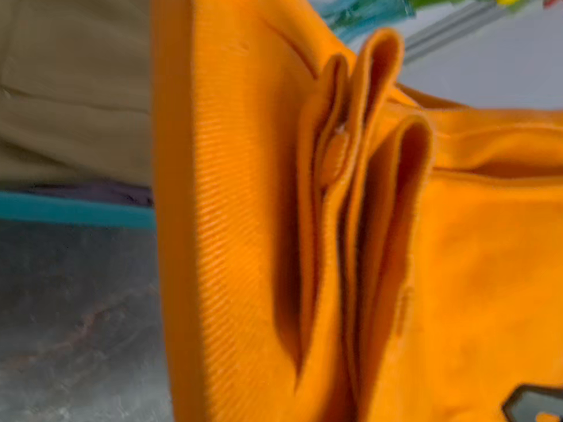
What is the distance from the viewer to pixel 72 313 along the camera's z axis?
292 mm

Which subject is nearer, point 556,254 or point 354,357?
point 354,357

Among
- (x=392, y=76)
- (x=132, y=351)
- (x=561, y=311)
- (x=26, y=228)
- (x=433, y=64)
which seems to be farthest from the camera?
(x=433, y=64)

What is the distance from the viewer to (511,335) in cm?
20.1

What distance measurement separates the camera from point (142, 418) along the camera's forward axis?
0.323 meters

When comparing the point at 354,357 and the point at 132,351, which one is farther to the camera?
the point at 132,351

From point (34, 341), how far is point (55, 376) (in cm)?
3.1

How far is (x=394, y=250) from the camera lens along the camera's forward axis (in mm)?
121

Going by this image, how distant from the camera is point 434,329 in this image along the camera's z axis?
17.1cm

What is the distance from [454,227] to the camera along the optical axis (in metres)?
0.173

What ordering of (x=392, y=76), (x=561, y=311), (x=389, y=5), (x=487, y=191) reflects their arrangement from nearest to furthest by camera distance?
(x=392, y=76) < (x=487, y=191) < (x=561, y=311) < (x=389, y=5)

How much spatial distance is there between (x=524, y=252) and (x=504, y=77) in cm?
64.7

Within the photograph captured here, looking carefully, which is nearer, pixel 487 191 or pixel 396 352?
pixel 396 352

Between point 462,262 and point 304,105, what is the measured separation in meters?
0.107

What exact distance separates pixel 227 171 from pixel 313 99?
0.133 feet

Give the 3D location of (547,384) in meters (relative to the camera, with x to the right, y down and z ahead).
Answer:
(0.128, 0.081, 0.218)

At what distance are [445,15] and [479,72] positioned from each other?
0.121 m

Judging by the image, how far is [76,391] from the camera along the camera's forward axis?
0.280 metres

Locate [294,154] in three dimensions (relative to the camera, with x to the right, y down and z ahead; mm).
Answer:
(2, -14, 106)

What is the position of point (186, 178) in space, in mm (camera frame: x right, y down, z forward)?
(-18, -6, 71)

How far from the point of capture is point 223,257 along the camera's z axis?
0.242ft

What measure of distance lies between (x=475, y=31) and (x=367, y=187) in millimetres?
764

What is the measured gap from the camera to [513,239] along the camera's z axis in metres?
0.189
